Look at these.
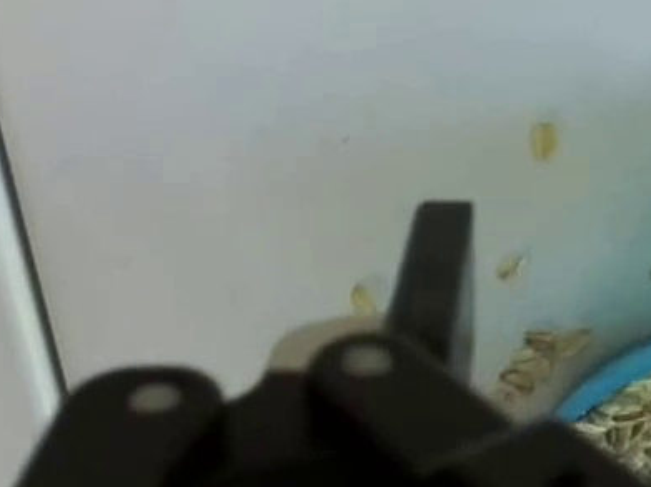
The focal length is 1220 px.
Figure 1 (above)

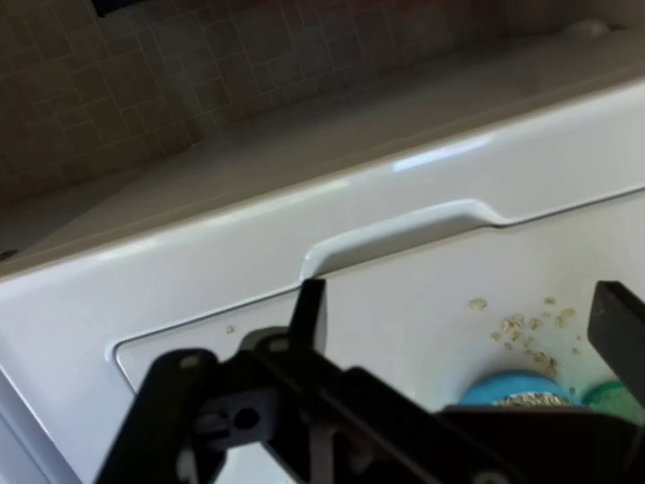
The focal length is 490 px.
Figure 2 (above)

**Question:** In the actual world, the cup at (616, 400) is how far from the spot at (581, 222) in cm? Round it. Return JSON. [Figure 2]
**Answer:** {"result_cm": 17}

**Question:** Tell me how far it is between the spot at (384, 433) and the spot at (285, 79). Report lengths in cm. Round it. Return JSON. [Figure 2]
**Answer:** {"result_cm": 132}

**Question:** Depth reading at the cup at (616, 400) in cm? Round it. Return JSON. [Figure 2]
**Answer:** {"result_cm": 40}

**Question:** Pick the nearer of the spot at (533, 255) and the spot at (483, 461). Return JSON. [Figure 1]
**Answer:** {"result": "spot at (483, 461)"}

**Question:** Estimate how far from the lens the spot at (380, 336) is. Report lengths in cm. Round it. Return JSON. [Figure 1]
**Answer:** {"result_cm": 12}

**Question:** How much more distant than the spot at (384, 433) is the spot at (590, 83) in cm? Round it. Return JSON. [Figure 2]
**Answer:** {"result_cm": 26}

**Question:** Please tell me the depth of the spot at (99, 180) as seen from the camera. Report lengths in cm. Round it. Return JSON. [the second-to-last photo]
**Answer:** {"result_cm": 33}

